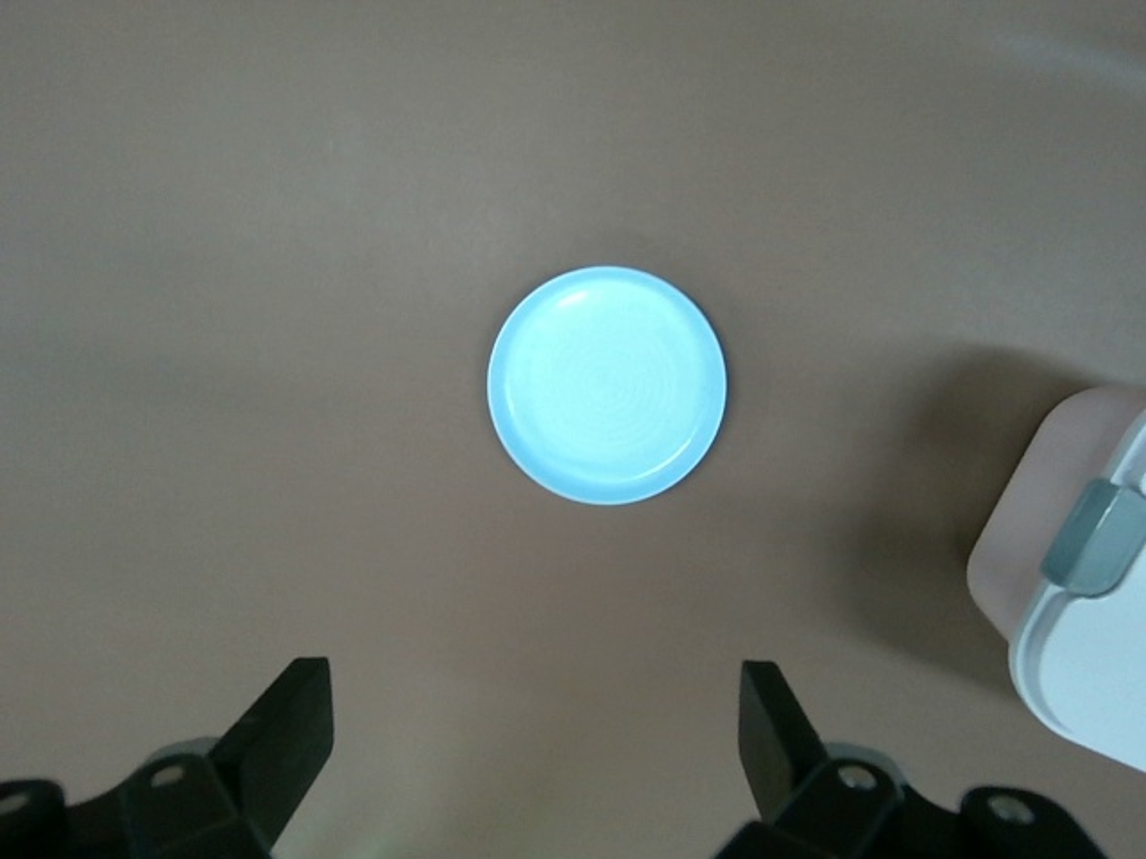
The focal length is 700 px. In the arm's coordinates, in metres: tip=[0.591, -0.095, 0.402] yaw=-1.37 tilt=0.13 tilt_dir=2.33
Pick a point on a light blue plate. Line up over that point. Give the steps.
Light blue plate: at (606, 362)
Where the gripper would land: (620, 436)
Gap right in the picture ~ -0.010 m
Gap up in the picture ~ 0.059 m
Picture right, in the arm's axes = (cos(yaw), sin(yaw)) = (cos(-1.37), sin(-1.37)) = (0.199, -0.980)
Picture up, in the arm's axes = (-sin(yaw), cos(yaw)) = (0.980, 0.199)
Move = gap right * picture right + gap up * picture up = -0.010 * (0.199, -0.980) + 0.059 * (0.980, 0.199) = (0.056, 0.022) m
Target = tip + move = (0.591, -0.095) + (0.056, 0.022) = (0.647, -0.073) m
Distance to move = sqrt(0.056**2 + 0.022**2) = 0.060 m
Lined up to begin with (within 0.02 m)? 0.060 >= 0.02, so no
